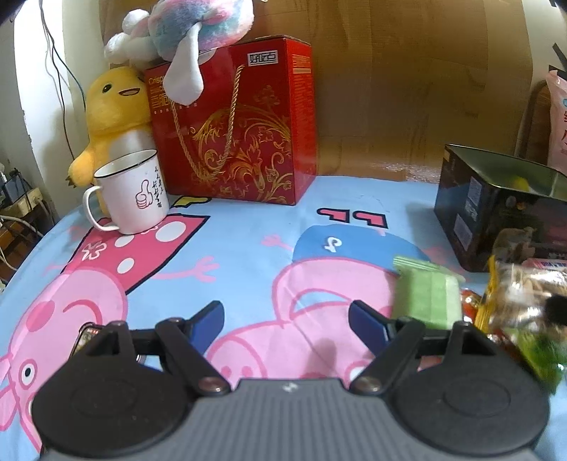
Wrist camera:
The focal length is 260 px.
Input: depth of the point at (x=112, y=66)
Output: 25.7cm
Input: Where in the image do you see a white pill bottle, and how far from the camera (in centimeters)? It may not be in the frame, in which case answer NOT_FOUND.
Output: NOT_FOUND
Input: The red gift box — depth? It may not be in the frame, in which case answer NOT_FOUND.
Output: 27.4cm
Input: Where in the image do you see a green packet, and how far from the camera (in centimeters)? It may not be in the frame, in which case answer NOT_FOUND.
Output: (x=425, y=298), 15.8cm
Input: the depth at the point at (x=287, y=101)?
Output: 24.7cm
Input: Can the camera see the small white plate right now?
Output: no
Input: distance camera the white mug
It may not be in the frame, in which case answer NOT_FOUND.
Output: 26.3cm
